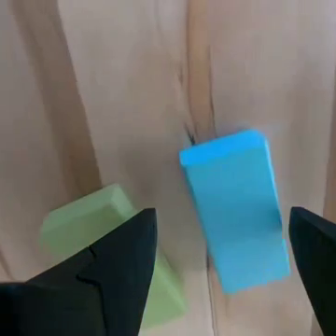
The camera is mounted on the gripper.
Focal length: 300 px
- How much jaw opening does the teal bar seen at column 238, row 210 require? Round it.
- 3 centimeters.
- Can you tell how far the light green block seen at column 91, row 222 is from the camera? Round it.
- 11 centimeters.
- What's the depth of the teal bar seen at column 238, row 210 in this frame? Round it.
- 11 centimeters.
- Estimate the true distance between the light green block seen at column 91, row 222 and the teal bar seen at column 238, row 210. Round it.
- 5 centimeters.
